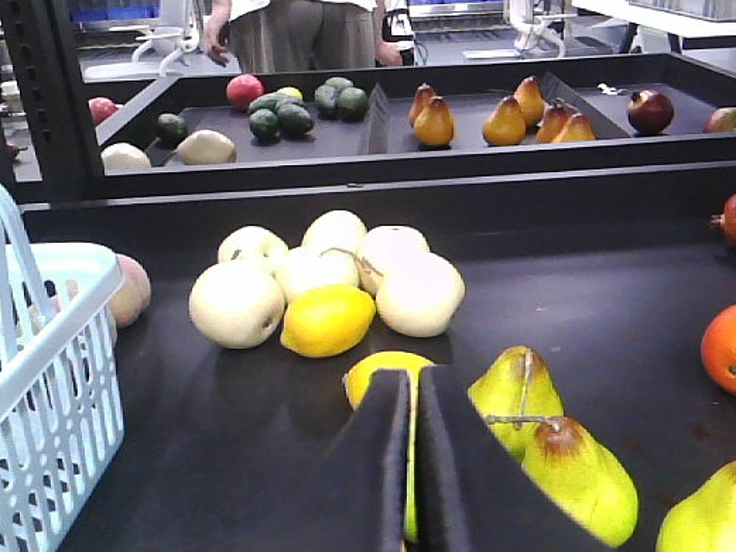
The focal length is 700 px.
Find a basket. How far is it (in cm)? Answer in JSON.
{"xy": [38, 390], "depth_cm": 41.0}
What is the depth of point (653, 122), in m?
1.258
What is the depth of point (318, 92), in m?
1.522
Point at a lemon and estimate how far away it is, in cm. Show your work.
Location: (328, 319)
Opposite edges: (308, 357), (345, 283)
Span in pixels = sqrt((345 - 308)**2 + (357 - 283)**2) = 83 px
Real span ~ 7.5 cm
Depth = focal length * real span / span in pixels = 700 * 7.5 / 83 = 63.3 cm
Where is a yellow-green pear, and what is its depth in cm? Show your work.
Location: (572, 468)
Opposite edges: (535, 433), (635, 526)
Span in pixels = sqrt((635 - 535)**2 + (526 - 433)**2) = 137 px
Real span ~ 8.1 cm
Depth = focal length * real span / span in pixels = 700 * 8.1 / 137 = 41.4 cm
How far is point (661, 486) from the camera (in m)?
0.488
